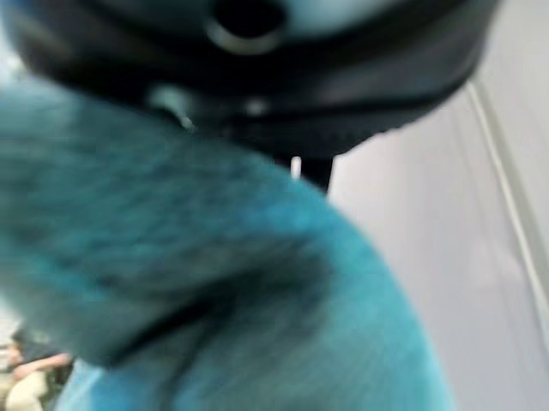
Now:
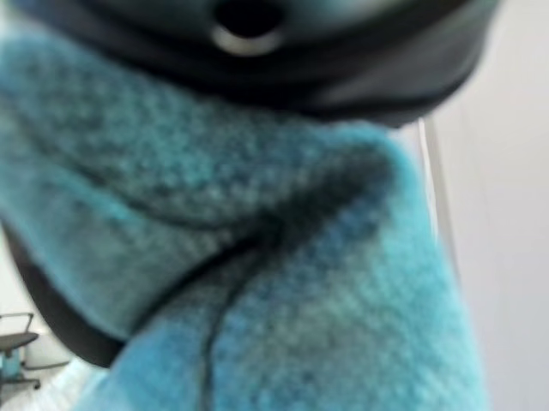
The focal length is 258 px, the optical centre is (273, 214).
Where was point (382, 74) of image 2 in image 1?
on the gripper
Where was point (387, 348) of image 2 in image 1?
out of view
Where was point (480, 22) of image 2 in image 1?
on the gripper
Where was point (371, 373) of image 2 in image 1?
out of view
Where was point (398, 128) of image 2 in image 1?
on the gripper
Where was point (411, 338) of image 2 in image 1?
out of view
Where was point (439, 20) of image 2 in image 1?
on the gripper
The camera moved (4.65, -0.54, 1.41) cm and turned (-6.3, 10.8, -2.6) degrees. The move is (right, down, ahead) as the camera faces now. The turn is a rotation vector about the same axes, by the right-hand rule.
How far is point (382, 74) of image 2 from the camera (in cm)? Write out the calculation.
Match in image 1: it moves with the camera, so can't triangulate
Estimated depth ≈ 5.6 cm
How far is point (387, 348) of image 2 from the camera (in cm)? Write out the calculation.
Match in image 1: out of view, so can't triangulate
Estimated depth ≈ 5.4 cm
